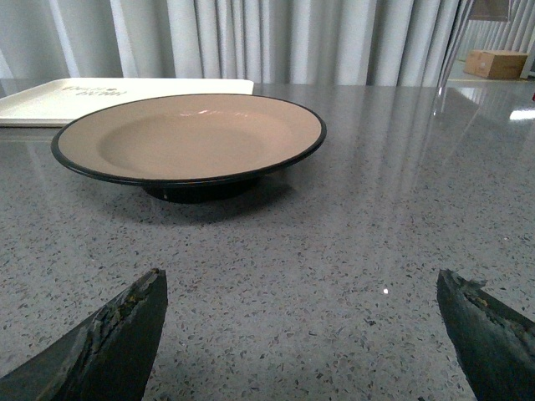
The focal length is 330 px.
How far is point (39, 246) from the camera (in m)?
0.217
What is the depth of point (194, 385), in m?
0.136
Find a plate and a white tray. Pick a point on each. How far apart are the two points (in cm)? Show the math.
Plate: pixel (189, 138), depth ≈ 34.4 cm
White tray: pixel (49, 95), depth ≈ 57.7 cm
Gap in the image plane ≈ 32.5 cm
Depth gap = 57.7 − 34.4 = 23.3 cm
Straight-line distance = √(gap in the image plane² + depth gap²) = √(32.5² + 23.3²) = 40.0 cm
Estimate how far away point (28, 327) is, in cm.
16.0
